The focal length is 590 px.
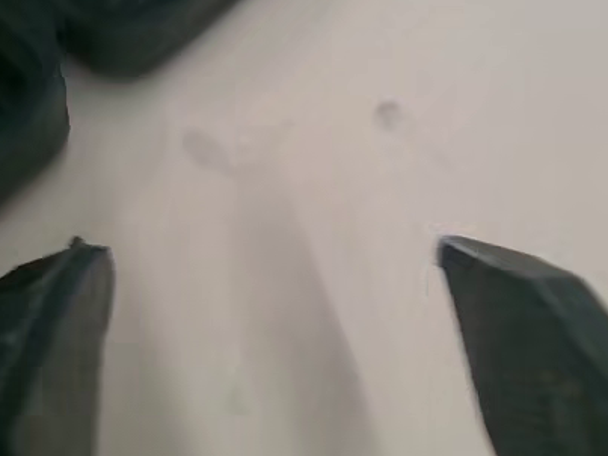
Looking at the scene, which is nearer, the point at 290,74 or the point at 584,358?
the point at 584,358

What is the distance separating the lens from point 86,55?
164 mm

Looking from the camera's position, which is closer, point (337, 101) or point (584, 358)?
point (584, 358)

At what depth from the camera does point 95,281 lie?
0.284ft

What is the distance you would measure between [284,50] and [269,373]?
0.099 m

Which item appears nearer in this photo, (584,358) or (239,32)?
(584,358)

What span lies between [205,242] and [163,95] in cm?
4.8

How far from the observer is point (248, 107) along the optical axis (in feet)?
0.575

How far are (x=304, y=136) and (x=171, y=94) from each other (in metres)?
0.042

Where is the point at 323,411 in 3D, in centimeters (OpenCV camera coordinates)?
(0.4, 4.4, 14.5)

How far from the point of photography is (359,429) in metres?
0.144

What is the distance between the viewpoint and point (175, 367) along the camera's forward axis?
0.144 meters

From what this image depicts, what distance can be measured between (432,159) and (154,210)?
0.266 feet

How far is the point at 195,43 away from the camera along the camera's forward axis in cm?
18.1

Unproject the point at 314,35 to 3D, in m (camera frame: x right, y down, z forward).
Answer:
(0.003, -0.062, 0.189)

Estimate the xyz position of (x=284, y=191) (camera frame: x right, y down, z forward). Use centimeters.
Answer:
(-0.6, -1.0, 16.6)

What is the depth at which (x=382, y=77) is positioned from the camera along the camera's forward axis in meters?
0.186

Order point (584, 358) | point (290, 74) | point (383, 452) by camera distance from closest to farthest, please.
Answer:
point (584, 358) → point (383, 452) → point (290, 74)

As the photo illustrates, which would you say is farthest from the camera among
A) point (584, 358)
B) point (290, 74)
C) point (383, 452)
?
point (290, 74)

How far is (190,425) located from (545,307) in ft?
0.305

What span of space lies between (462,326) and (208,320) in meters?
0.071

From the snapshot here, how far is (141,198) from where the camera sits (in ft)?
0.523

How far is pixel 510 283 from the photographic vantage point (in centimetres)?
8.1
